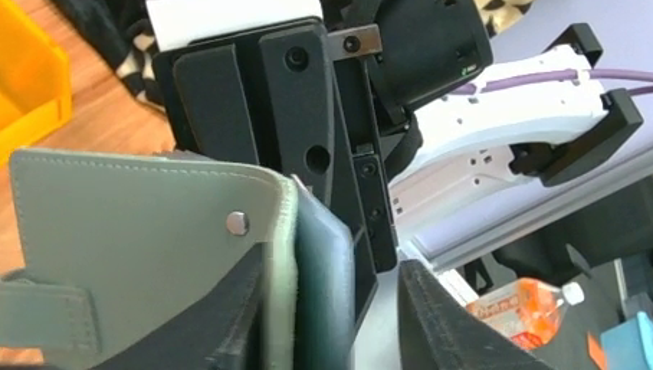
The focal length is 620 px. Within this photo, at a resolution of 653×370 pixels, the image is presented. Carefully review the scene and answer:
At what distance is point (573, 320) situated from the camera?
3.964 m

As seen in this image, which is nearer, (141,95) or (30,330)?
(30,330)

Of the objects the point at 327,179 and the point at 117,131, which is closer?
the point at 327,179

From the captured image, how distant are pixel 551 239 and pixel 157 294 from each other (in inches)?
101.72

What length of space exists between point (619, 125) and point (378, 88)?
246 mm

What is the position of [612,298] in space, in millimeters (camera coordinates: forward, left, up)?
(4797, -2245, -893)

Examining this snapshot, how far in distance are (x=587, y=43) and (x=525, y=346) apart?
0.617 metres

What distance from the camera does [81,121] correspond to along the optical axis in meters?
0.648

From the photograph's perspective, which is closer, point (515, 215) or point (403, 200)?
point (403, 200)

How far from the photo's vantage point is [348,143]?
218mm

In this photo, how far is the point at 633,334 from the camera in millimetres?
4097

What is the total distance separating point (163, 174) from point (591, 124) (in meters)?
0.389

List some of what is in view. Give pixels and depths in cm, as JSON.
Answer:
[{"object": "bin", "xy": [22, 81], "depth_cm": 58.2}]

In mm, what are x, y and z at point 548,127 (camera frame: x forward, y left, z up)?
(446, -162, 42)

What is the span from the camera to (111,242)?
0.162 metres

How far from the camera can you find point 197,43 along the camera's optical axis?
0.665 feet

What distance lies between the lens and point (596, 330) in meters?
4.227

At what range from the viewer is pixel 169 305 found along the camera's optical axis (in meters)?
0.161
